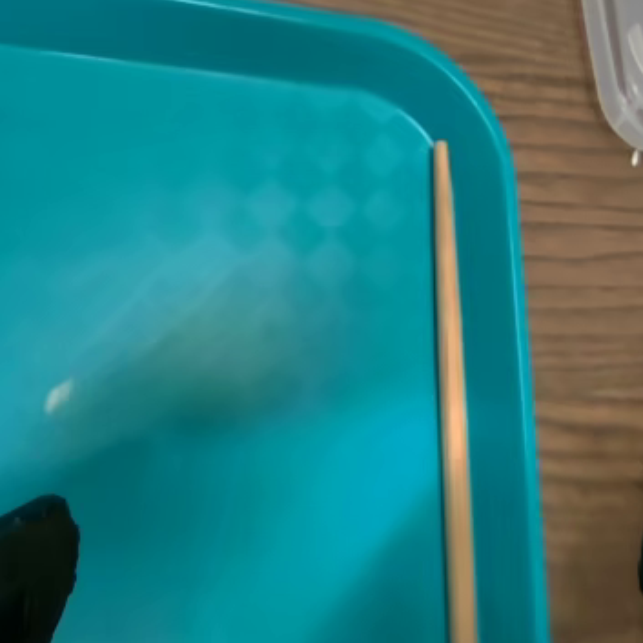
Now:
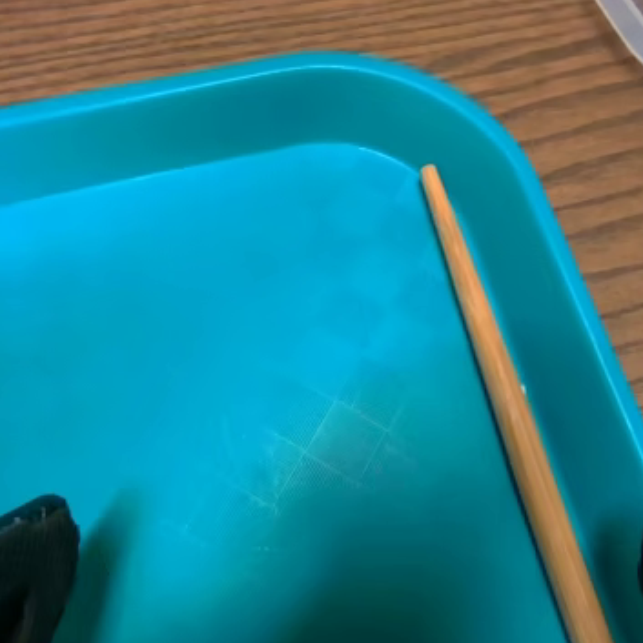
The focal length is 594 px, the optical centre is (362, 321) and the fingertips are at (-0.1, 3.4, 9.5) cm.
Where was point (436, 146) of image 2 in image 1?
[449, 128]
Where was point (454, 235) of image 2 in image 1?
[446, 201]
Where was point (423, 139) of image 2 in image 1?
[442, 119]
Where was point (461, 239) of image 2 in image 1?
[450, 205]
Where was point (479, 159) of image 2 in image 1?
[480, 152]
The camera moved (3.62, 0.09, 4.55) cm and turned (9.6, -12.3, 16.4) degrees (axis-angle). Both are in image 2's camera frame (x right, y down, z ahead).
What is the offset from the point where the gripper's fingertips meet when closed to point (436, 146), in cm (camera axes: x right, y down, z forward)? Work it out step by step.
Match in image 1: (449, 128)
Lens distortion: small
Without the rotation = (449, 128) rotated by (-9.6, 12.3, -16.4) degrees = (532, 192)
Shift in x = 532 - 436 = 96 px
Pixels from centre = 532 - 362 = 170 px
Depth = (focal length * move right - pixels from centre * move ahead) / shift = (594 * 3.62 - 170 * 4.55) / 96 = (2150.28 - 773.5) / 96 = 1376.78 / 96 = 14.3 cm
Right of the camera = (x - centre x) * depth / focal length = (436 - 362) * 14.3 / 594 = 1.8 cm
Down from the camera = (y - centre y) * depth / focal length = (146 - 321) * 14.3 / 594 = -4.2 cm
From the fingertips = (right, down, depth) - fingertips = (1.8, -4.2, 14.3) - (-0.1, 3.4, 9.5) = (1.9, -7.6, 4.8) cm
Between the fingers? no
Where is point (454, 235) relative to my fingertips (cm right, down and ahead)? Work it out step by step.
Match in image 1: (446, 201)
Lens distortion: small
Without the rotation = (446, 201) rotated by (-9.6, 12.3, -16.4) degrees = (552, 260)
Shift in x = 552 - 454 = 98 px
Pixels from centre = 552 - 362 = 190 px
Depth = (focal length * move right - pixels from centre * move ahead) / shift = (594 * 3.62 - 190 * 4.55) / 98 = (2150.28 - 864.5) / 98 = 1285.78 / 98 = 13.1 cm
Right of the camera = (x - centre x) * depth / focal length = (454 - 362) * 13.1 / 594 = 2.0 cm
Down from the camera = (y - centre y) * depth / focal length = (235 - 321) * 13.1 / 594 = -1.9 cm
From the fingertips = (right, down, depth) - fingertips = (2.0, -1.9, 13.1) - (-0.1, 3.4, 9.5) = (2.1, -5.3, 3.6) cm
Between the fingers? no
